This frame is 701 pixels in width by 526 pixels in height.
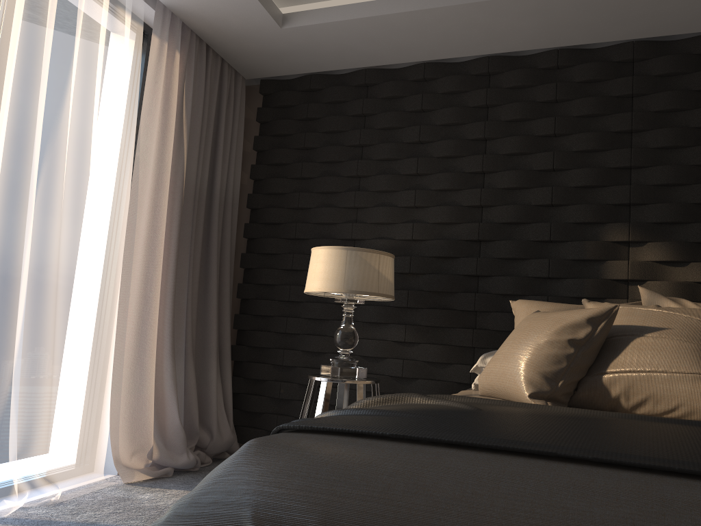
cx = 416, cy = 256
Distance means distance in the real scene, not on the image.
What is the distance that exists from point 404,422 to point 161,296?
2.24 m

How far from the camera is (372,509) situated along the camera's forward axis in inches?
45.0

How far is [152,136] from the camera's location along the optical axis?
318cm

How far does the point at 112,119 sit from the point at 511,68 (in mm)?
2155

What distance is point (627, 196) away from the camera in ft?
10.3

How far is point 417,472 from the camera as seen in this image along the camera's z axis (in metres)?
1.21

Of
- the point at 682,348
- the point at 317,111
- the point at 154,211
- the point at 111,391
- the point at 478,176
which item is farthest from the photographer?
the point at 317,111

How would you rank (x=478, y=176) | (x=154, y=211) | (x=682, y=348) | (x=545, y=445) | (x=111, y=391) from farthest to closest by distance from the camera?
(x=478, y=176)
(x=154, y=211)
(x=111, y=391)
(x=682, y=348)
(x=545, y=445)

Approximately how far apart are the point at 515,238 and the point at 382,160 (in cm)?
98

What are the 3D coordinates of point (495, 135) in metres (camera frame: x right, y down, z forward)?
(0.45, -0.69, 3.45)

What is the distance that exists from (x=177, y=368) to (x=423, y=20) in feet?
7.64

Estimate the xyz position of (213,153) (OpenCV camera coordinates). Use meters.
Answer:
(-1.29, -0.65, 3.82)

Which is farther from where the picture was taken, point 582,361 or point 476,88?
point 476,88

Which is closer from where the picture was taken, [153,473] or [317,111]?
[153,473]

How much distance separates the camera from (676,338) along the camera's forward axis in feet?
6.76

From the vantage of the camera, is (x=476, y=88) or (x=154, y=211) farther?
(x=476, y=88)

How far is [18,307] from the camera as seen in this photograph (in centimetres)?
241

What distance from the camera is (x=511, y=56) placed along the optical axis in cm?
351

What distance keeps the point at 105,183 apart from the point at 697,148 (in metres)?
2.95

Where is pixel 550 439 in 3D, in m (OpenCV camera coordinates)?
(0.30, 0.41, 1.34)

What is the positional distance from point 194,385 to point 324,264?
119cm

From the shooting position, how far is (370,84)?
3818 millimetres

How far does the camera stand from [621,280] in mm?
3123
